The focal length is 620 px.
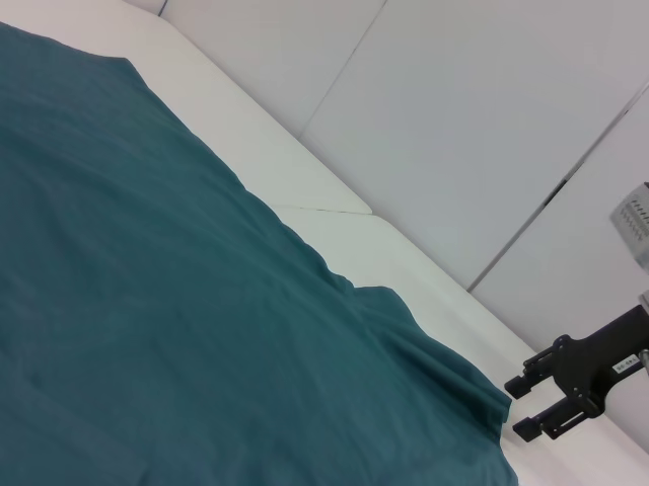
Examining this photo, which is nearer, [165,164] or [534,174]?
[165,164]

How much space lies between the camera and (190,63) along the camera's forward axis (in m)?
1.011

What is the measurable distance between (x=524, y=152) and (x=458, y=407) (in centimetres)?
42.4

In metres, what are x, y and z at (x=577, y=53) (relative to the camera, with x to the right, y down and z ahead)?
(0.331, -0.247, 0.795)

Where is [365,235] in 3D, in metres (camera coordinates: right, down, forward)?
(0.064, -0.014, 0.819)

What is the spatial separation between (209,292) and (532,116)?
558 mm

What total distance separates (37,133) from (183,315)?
216 mm

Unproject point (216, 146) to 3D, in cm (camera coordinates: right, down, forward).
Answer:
(-12.3, -12.1, 74.9)

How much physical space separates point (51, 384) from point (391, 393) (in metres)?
0.276

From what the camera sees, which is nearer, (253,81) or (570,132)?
(570,132)

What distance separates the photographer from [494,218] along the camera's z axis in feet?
2.834

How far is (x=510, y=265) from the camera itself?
85.5 centimetres

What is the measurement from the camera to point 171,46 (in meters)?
1.030

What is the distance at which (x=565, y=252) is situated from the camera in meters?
0.817

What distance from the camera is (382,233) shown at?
87.0 cm

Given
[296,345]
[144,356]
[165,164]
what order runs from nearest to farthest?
[144,356] < [296,345] < [165,164]

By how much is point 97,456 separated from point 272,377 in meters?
0.151

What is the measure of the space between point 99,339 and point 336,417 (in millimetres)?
168

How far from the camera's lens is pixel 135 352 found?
358 mm

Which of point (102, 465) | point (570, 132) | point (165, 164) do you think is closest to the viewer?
point (102, 465)

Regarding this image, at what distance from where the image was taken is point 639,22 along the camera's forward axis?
29.78 inches

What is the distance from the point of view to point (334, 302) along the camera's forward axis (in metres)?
0.574

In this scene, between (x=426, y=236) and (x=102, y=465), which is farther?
(x=426, y=236)
